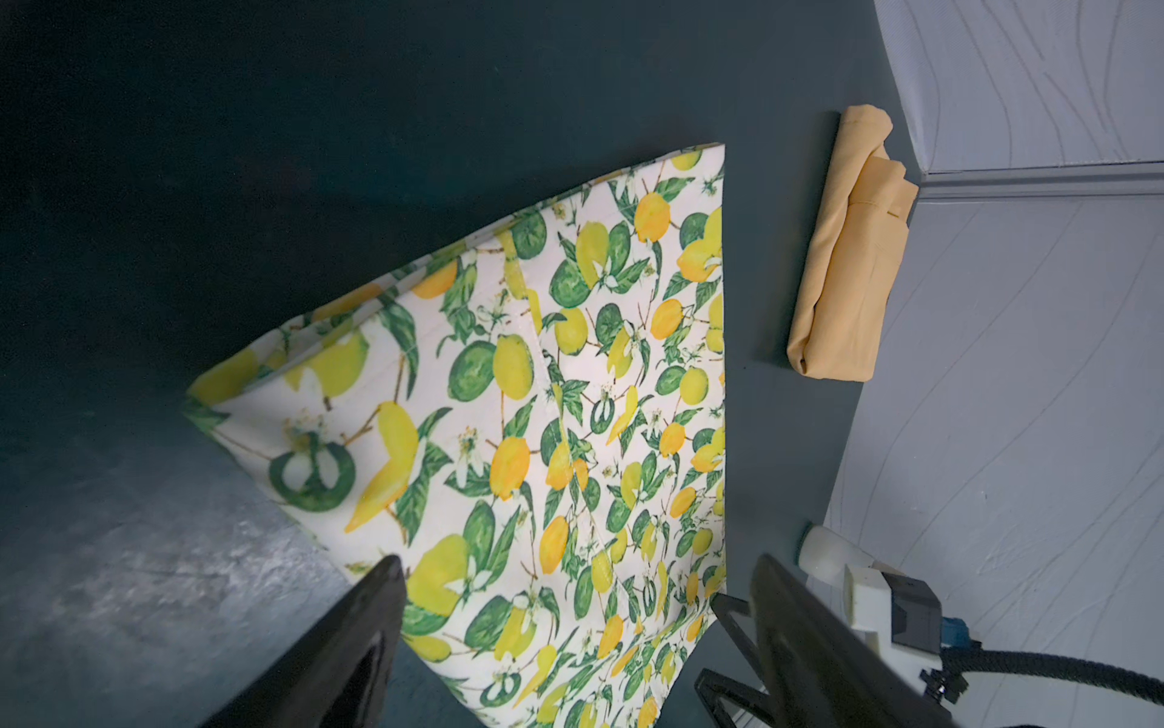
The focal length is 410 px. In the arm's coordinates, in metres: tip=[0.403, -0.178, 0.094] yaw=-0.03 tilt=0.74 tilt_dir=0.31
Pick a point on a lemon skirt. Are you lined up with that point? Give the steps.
Lemon skirt: pixel (479, 420)
Where the gripper would land, going straight down: (463, 489)
Gap right in the image ≈ 0.007 m
Gap up in the image ≈ 0.019 m
Image right, in the arm's axes = (cos(yaw), sin(yaw)) = (cos(-0.03), sin(-0.03)) = (1.000, -0.030)
Image up, in the arm's axes = (-sin(yaw), cos(yaw)) = (0.030, 1.000)
Move = gap right · image right + gap up · image up = 0.007 · (1.000, -0.030) + 0.019 · (0.030, 1.000) = (0.008, 0.019) m
Target = tip + move = (0.403, -0.178) + (0.008, 0.019) = (0.411, -0.159) m
Distance to move = √(0.008² + 0.019²) = 0.021 m
Lined up (within 0.02 m)? 0.021 ≥ 0.02, so no
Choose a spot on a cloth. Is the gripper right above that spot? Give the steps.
Cloth: pixel (858, 238)
Where the gripper would land, going straight down: (463, 489)
Gap right in the image ≈ 0.361 m
Gap up in the image ≈ 0.078 m
Image right, in the arm's axes = (cos(yaw), sin(yaw)) = (cos(-0.03), sin(-0.03)) = (1.000, -0.030)
Image up, in the arm's axes = (-sin(yaw), cos(yaw)) = (0.030, 1.000)
Move = gap right · image right + gap up · image up = 0.361 · (1.000, -0.030) + 0.078 · (0.030, 1.000) = (0.363, 0.067) m
Target = tip + move = (0.403, -0.178) + (0.363, 0.067) = (0.766, -0.111) m
Distance to move = √(0.363² + 0.067²) = 0.369 m
Lined up (within 0.02 m)? 0.369 ≥ 0.02, so no
